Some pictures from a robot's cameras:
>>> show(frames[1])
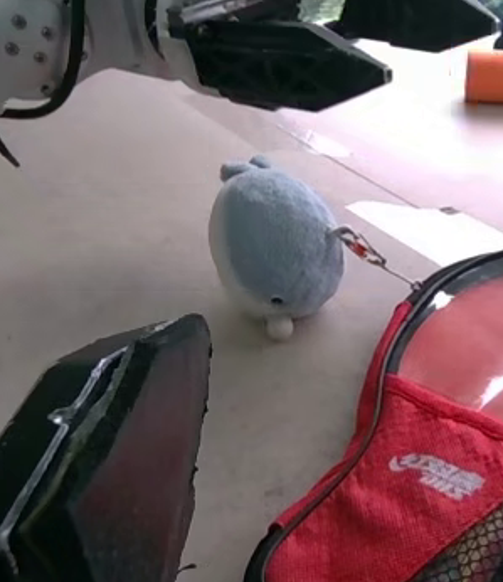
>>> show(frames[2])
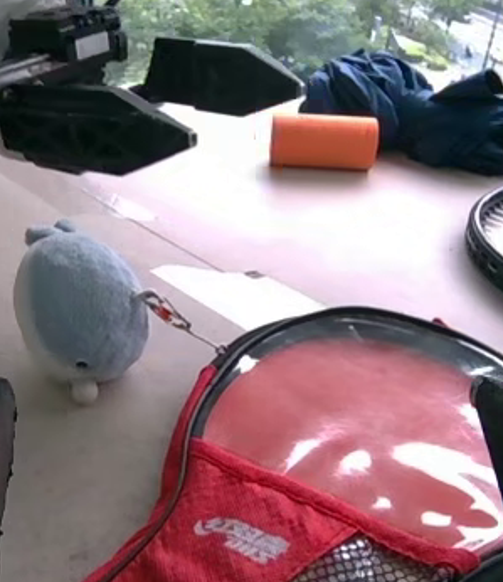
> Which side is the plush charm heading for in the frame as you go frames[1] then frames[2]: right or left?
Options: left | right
left
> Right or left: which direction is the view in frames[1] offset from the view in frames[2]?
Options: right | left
left
